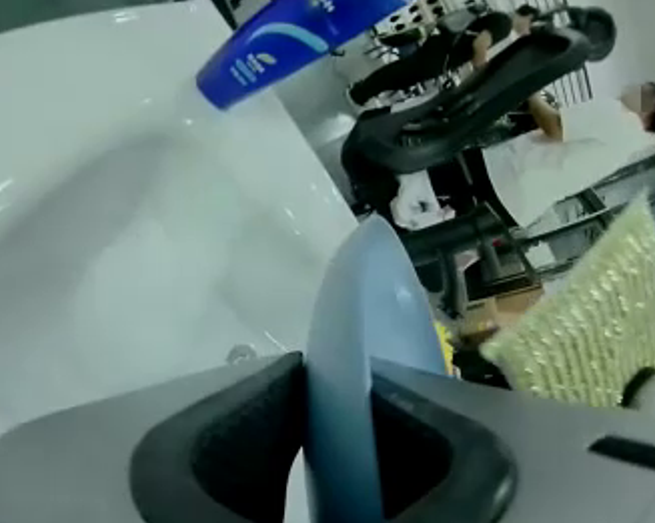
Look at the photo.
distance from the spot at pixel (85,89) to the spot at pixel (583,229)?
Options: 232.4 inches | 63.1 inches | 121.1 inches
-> 232.4 inches
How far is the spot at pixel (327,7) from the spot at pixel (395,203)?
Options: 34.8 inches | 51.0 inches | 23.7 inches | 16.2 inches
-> 23.7 inches
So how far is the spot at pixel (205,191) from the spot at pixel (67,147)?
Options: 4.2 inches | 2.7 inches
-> 4.2 inches
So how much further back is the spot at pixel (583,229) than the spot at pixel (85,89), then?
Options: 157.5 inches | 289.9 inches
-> 157.5 inches
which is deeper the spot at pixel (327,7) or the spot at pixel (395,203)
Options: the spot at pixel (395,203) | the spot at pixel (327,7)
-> the spot at pixel (395,203)
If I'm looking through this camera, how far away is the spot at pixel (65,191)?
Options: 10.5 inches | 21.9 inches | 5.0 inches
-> 5.0 inches
